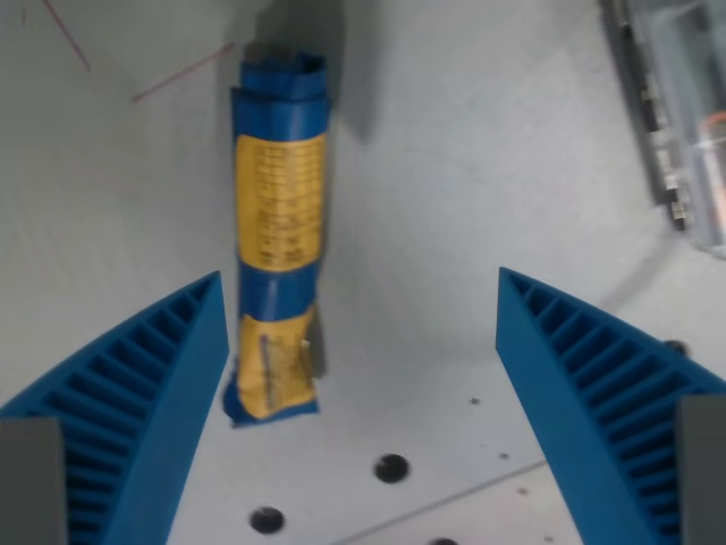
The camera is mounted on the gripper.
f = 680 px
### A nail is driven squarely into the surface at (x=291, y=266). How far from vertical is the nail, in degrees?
24

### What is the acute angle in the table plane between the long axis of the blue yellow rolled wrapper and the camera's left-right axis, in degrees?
86

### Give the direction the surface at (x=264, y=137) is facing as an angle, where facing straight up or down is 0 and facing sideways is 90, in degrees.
32

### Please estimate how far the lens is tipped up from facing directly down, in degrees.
25

